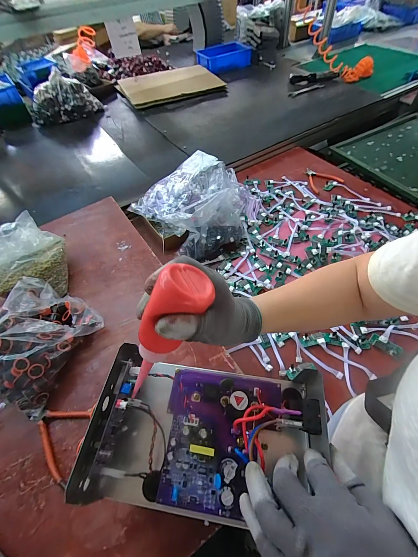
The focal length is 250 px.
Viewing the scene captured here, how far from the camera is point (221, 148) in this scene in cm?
105.4

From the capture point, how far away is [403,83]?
1.28 meters

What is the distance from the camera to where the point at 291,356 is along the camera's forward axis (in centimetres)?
55.0

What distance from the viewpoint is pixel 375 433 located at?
0.998ft

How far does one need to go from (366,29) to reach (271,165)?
1.81m

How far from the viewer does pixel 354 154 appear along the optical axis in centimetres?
104.2

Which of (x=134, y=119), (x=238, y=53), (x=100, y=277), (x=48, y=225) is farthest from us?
(x=238, y=53)

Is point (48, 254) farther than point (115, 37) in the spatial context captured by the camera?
No

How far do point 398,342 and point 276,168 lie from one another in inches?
29.33

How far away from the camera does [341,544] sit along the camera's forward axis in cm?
16.9

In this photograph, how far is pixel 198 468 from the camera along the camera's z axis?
0.893 feet

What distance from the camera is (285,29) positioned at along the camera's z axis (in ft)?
5.73

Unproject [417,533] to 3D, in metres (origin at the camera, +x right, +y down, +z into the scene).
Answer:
(0.144, 0.176, 0.175)

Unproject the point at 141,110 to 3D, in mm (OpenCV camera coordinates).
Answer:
(-324, -809, 1228)

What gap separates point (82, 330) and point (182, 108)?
121.7 centimetres

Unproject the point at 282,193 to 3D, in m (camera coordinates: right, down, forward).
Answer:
(0.253, -0.294, 0.879)

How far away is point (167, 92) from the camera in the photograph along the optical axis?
132.1 cm

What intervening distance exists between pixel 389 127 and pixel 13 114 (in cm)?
175.3

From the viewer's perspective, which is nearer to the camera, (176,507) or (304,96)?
(176,507)

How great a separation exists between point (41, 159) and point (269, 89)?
44.53 inches

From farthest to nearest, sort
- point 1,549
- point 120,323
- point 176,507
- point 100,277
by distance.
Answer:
point 100,277, point 120,323, point 1,549, point 176,507

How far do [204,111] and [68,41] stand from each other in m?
1.52
